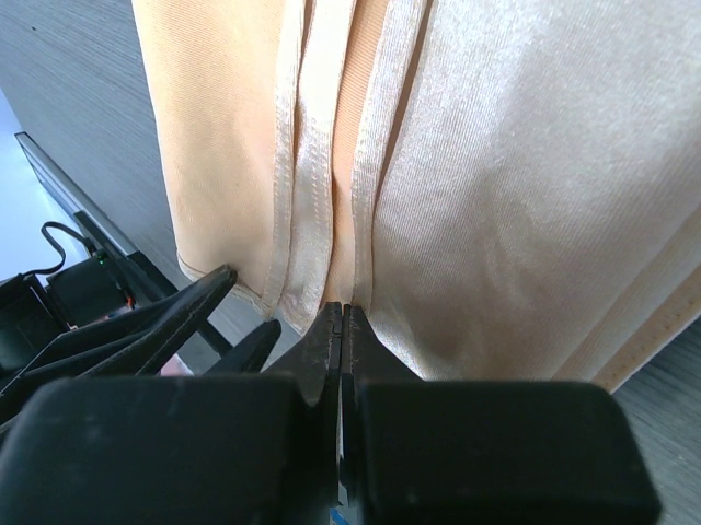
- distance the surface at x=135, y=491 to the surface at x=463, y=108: 7.8 centimetres.
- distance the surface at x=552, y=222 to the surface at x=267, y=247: 10.5 centimetres.
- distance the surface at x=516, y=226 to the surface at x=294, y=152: 6.6 centimetres.
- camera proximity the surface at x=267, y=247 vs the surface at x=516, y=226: The surface at x=516, y=226.
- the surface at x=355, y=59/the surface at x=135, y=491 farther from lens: The surface at x=355, y=59.
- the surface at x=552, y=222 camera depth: 7.9 centimetres.
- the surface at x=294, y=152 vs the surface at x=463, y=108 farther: The surface at x=294, y=152.
